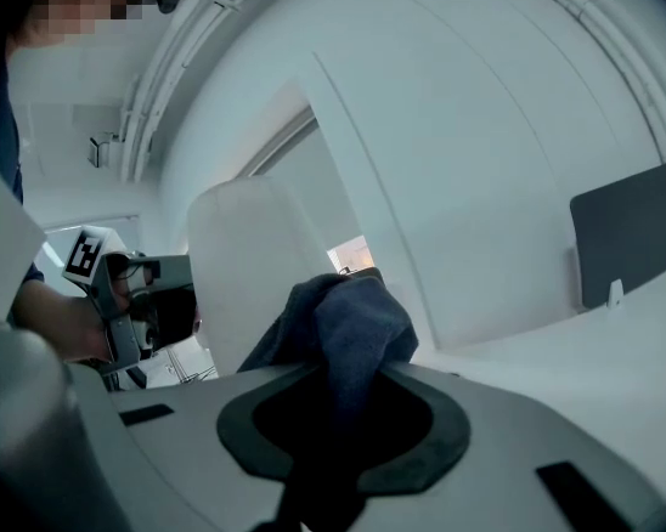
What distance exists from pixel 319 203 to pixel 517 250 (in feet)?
2.36

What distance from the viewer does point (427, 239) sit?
1.404 feet

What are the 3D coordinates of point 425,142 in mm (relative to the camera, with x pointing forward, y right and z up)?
(380, 228, 317)

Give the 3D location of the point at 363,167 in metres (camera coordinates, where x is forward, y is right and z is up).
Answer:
(0.469, 0.081, 0.276)

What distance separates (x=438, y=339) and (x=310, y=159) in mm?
853

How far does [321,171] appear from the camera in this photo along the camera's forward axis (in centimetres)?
74.1

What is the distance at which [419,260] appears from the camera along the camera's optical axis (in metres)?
0.45

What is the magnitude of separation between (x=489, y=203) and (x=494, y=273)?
0.577ft

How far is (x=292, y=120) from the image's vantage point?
739 mm

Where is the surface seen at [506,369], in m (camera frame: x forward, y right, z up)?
(0.253, 0.356, -0.220)

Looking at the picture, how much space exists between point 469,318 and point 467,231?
0.769 feet

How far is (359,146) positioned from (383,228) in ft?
0.81

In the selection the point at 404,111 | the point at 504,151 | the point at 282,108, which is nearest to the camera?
the point at 504,151

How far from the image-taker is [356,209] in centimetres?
50.0

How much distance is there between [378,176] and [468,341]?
52.2 centimetres

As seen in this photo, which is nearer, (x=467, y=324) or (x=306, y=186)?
(x=467, y=324)

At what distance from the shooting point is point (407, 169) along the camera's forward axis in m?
0.42

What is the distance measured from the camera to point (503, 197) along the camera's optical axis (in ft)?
1.03

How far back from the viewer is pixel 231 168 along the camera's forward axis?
919 mm

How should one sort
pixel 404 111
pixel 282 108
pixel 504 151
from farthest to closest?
pixel 282 108 > pixel 404 111 > pixel 504 151

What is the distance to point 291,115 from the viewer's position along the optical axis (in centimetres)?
71.1

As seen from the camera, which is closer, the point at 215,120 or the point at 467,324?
the point at 467,324
